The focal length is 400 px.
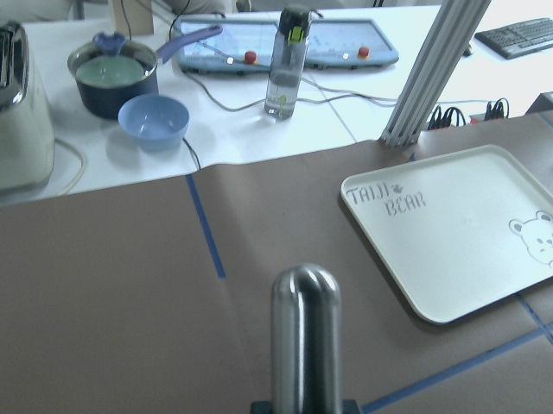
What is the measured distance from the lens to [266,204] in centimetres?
62.0

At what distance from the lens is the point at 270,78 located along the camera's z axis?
874 mm

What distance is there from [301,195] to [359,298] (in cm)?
19.1

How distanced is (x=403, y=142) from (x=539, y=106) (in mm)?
546

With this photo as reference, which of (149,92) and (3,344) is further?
(149,92)

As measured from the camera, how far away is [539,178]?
2.496 ft

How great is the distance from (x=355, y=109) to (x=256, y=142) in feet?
0.948

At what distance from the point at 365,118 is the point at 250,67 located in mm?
309

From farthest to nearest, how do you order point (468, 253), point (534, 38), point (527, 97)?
1. point (534, 38)
2. point (527, 97)
3. point (468, 253)

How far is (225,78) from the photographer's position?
0.987m

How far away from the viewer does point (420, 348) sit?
506mm

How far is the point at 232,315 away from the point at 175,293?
0.250 feet

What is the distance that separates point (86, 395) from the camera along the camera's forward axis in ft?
1.378

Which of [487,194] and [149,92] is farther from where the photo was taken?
[149,92]

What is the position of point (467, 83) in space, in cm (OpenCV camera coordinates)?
(54.2, -35.9, 113.9)

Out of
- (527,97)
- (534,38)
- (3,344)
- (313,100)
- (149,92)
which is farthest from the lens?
(534,38)

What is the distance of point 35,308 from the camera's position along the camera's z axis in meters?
0.469

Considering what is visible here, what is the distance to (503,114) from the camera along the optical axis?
956 millimetres

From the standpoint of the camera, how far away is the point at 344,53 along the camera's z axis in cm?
109.3

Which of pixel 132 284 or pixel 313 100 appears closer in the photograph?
pixel 132 284

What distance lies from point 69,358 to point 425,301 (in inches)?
17.59

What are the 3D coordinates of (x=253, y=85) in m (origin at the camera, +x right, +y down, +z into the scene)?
(-0.057, -0.304, 0.986)

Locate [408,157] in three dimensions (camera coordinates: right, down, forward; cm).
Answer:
(24.1, -9.6, 73.8)
